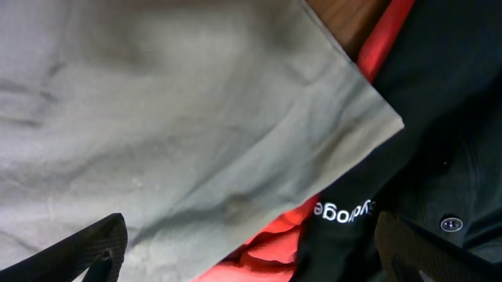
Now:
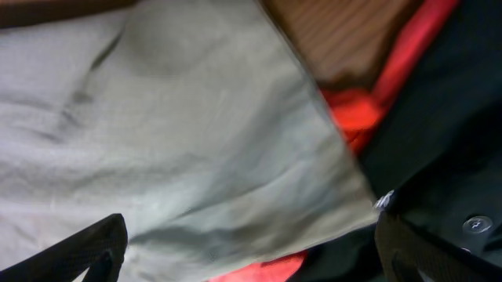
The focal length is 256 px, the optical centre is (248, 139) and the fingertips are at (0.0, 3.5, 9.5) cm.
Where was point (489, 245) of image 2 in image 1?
[466, 243]
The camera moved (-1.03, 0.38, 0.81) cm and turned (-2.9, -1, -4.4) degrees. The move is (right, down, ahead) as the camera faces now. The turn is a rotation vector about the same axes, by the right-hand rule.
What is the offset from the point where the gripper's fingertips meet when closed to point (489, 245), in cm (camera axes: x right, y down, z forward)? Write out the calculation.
Same point in image 1: (466, 243)
Lens distortion: small
Without the rotation = (466, 243) rotated by (2.9, 1, 4.4) degrees = (461, 246)
Disparity in x = 461 - 489 = -28 px
Pixels from centre = 461 - 248 = 213 px
Depth = (focal length * move right - pixels from centre * move ahead) / disparity = (256 * (-1.03) - 213 * 0.81) / (-28) = (-263.68 - 172.53) / (-28) = -436.21 / (-28) = 15.6 cm
Right of the camera = (x - centre x) * depth / focal length = (489 - 248) * 15.6 / 256 = 14.7 cm
Down from the camera = (y - centre y) * depth / focal length = (245 - 139) * 15.6 / 256 = 6.5 cm
From the fingertips = (right, down, depth) - fingertips = (14.7, 6.5, 15.6) - (0.0, 3.5, 9.5) = (14.7, 3.0, 6.1) cm
Between the fingers? no
